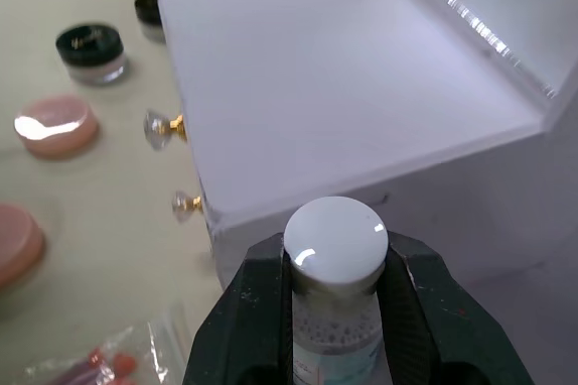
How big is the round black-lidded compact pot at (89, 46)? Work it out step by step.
Real span ~ 5.6 cm
Edges: (82, 25), (102, 84)
Span in the image = sqrt((102 - 82)**2 + (84 - 25)**2) = 62 px
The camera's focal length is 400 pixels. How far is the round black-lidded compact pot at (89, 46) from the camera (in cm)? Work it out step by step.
Distance = focal length * real span / span in the image = 400 * 5.6 / 62 = 36.1 cm
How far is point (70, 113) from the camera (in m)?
0.293
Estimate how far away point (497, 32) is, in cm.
15.8
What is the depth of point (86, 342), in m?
0.205
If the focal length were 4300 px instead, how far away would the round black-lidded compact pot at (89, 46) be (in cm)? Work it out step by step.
Distance = focal length * real span / span in the image = 4300 * 5.6 / 62 = 388.4 cm
